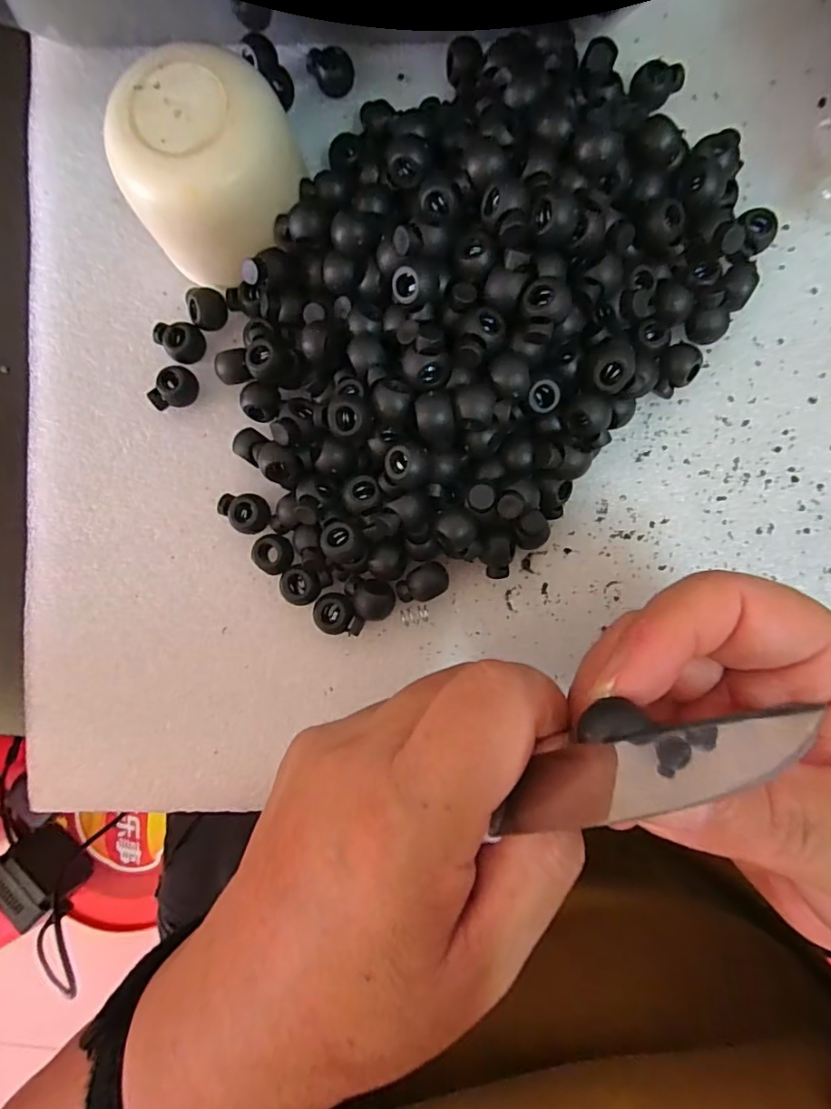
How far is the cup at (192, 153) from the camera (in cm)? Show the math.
Opposite edges: (141, 56), (267, 248)
Real size ≈ 8.5 cm
Size in the image = √((267 - 141)² + (248 - 56)²) = 230 px
Focal length ≈ 530 px
Depth = focal length × real size / size in the image = 530 × 8.5 / 230 = 19.6 cm
